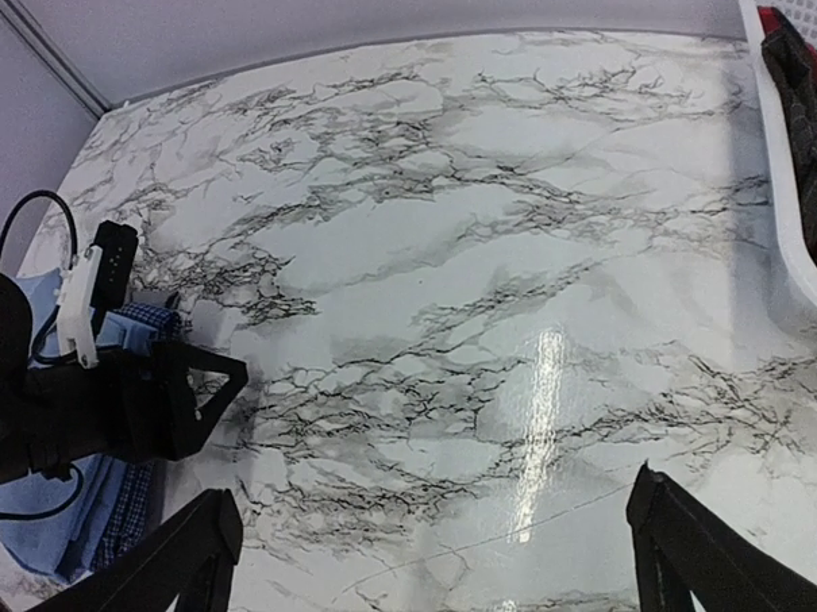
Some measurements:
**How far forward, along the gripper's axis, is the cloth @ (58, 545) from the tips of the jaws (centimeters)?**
5.4

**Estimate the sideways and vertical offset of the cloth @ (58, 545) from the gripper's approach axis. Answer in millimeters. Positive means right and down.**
(-246, 164)

